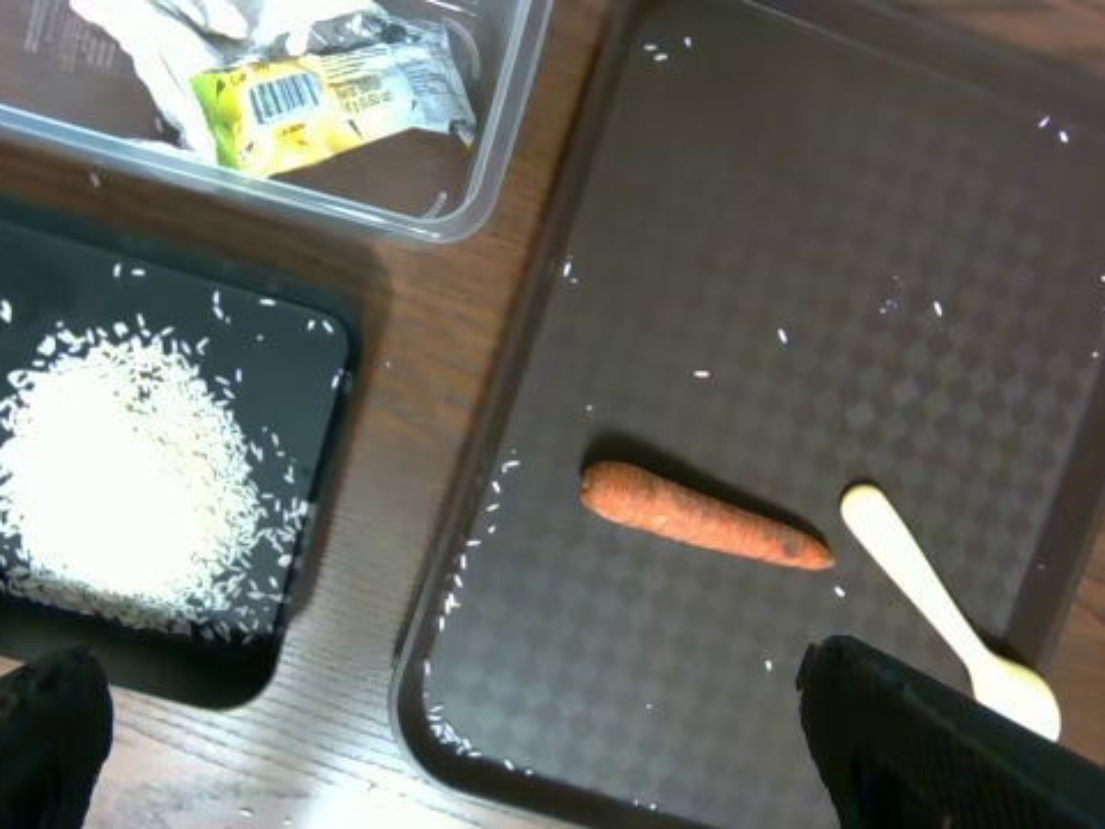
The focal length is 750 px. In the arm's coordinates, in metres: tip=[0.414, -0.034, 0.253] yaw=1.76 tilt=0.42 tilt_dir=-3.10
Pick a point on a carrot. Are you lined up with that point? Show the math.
Carrot: pixel (631, 496)
Going straight down, the gripper lands at: (409, 464)
Gap right in the picture ≈ 0.099 m
Gap up in the picture ≈ -0.010 m
Picture right, in the arm's axes = (cos(yaw), sin(yaw)) = (cos(1.76), sin(1.76)) = (-0.188, 0.982)
Picture up, in the arm's axes = (-sin(yaw), cos(yaw)) = (-0.982, -0.188)
Move = gap right * picture right + gap up * picture up = 0.099 * (-0.188, 0.982) + (-0.010) * (-0.982, -0.188) = (-0.009, 0.099) m
Goal = tip + move = (0.414, -0.034) + (-0.009, 0.099) = (0.405, 0.065) m
Distance to move = sqrt((-0.009)^2 + 0.099^2) = 0.099 m
Lined up (within 0.02 m)? 0.099 >= 0.02, so no
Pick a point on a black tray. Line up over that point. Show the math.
Black tray: pixel (866, 196)
Going straight down, the gripper lands at: (409, 464)
Gap right in the picture ≈ 0.216 m
Gap up in the picture ≈ 0.131 m
Picture right, in the arm's axes = (cos(yaw), sin(yaw)) = (cos(1.76), sin(1.76)) = (-0.188, 0.982)
Picture up, in the arm's axes = (-sin(yaw), cos(yaw)) = (-0.982, -0.188)
Move = gap right * picture right + gap up * picture up = 0.216 * (-0.188, 0.982) + 0.131 * (-0.982, -0.188) = (-0.169, 0.187) m
Goal = tip + move = (0.414, -0.034) + (-0.169, 0.187) = (0.245, 0.153) m
Distance to move = sqrt((-0.169)^2 + 0.187^2) = 0.252 m
Lined up already (within 0.02 m)? 0.252 >= 0.02, so no
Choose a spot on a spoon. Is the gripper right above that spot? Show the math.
Spoon: pixel (1009, 689)
Going straight down, the gripper lands at: (409, 464)
Gap right in the picture ≈ 0.286 m
Gap up in the picture ≈ -0.103 m
Picture right, in the arm's axes = (cos(yaw), sin(yaw)) = (cos(1.76), sin(1.76)) = (-0.188, 0.982)
Picture up, in the arm's axes = (-sin(yaw), cos(yaw)) = (-0.982, -0.188)
Move = gap right * picture right + gap up * picture up = 0.286 * (-0.188, 0.982) + (-0.103) * (-0.982, -0.188) = (0.047, 0.300) m
Goal = tip + move = (0.414, -0.034) + (0.047, 0.300) = (0.461, 0.266) m
Distance to move = sqrt(0.047^2 + 0.300^2) = 0.304 m
Lined up (within 0.02 m)? 0.304 >= 0.02, so no
